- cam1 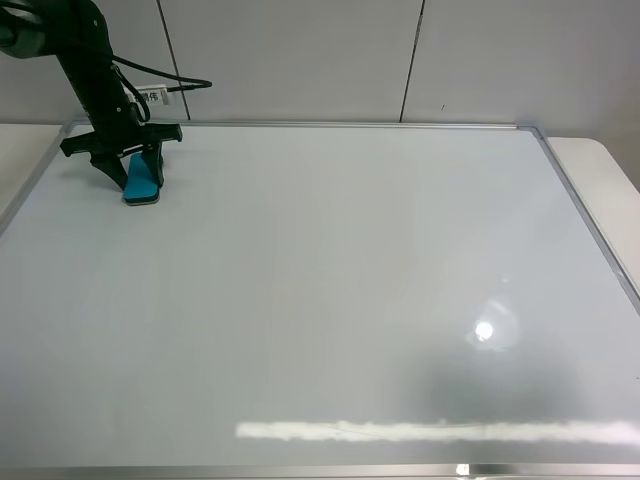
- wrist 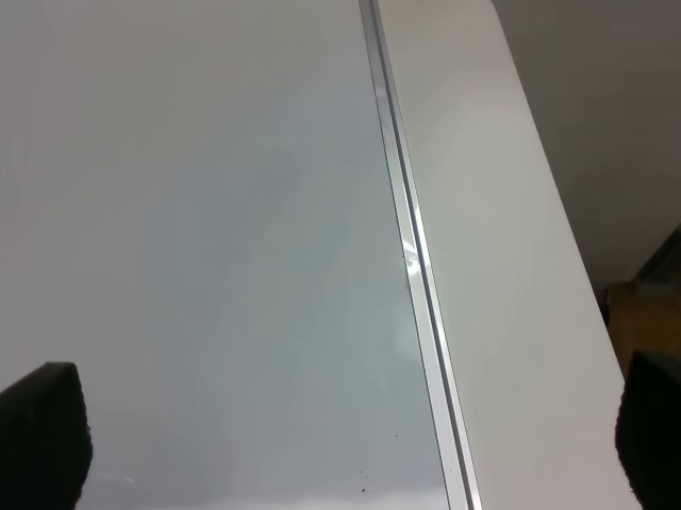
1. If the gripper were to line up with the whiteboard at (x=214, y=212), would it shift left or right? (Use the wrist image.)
left
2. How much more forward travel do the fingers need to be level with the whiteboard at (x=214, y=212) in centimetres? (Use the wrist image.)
32.3 cm
